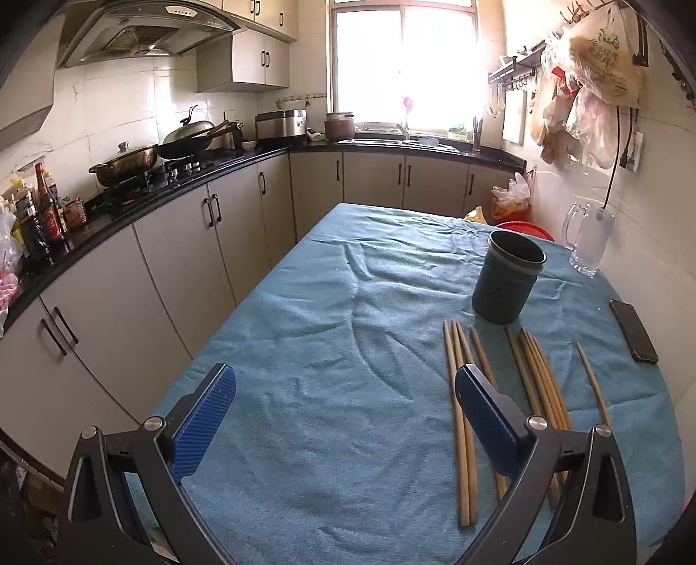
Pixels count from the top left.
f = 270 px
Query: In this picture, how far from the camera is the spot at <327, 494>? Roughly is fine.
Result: Around 16 centimeters.
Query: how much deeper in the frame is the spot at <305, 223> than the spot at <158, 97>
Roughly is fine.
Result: Close to 89 centimeters.
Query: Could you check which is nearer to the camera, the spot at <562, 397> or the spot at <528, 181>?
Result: That would be the spot at <562, 397>.
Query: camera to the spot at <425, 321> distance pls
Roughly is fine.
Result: That's 32 centimeters.
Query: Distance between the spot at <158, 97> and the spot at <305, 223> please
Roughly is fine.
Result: ~132 centimeters
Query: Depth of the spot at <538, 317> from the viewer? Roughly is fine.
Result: Close to 32 centimeters.
